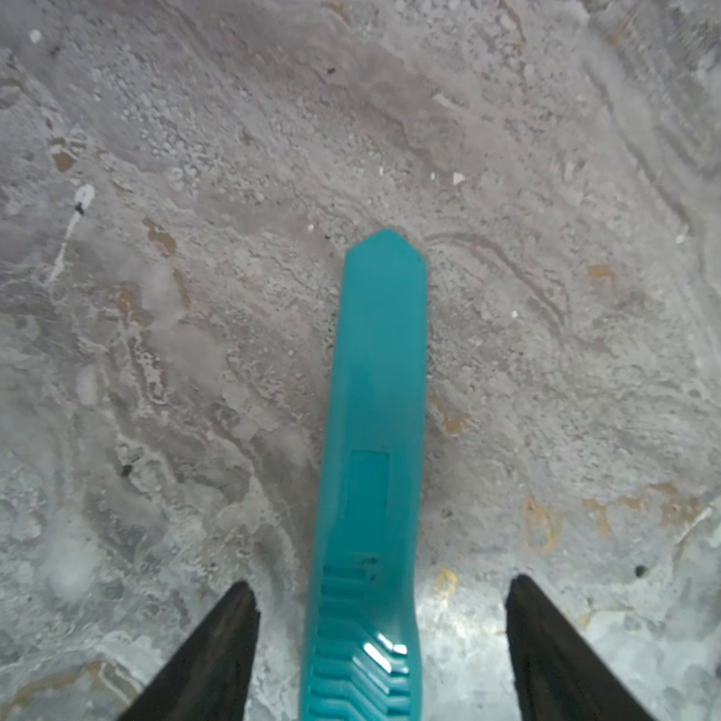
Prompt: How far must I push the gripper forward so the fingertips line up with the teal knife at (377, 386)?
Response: 4 cm or so.

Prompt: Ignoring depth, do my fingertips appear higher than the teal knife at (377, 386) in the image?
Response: Nope.

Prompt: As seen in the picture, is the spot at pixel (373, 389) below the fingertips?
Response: Nope.

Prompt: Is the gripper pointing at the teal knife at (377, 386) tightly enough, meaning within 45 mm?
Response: yep

